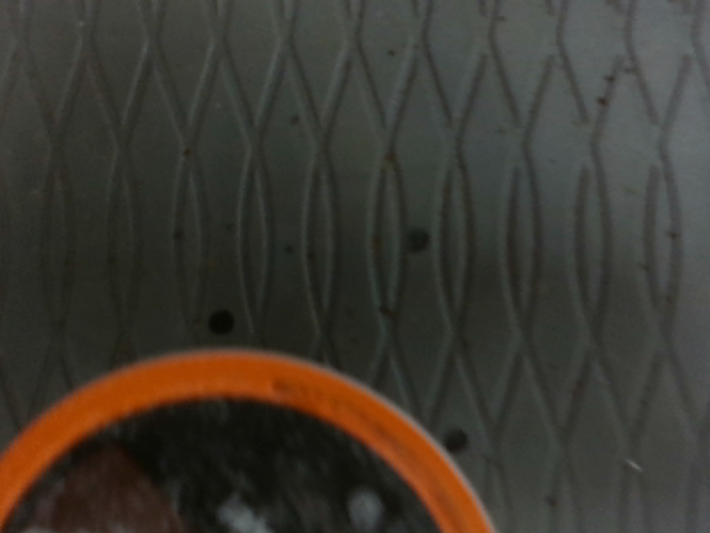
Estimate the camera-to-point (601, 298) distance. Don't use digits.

ten centimetres

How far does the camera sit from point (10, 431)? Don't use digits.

eleven centimetres

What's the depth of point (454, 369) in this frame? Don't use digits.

ten centimetres

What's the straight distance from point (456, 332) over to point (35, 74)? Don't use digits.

seven centimetres

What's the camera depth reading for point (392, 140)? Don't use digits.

eleven centimetres

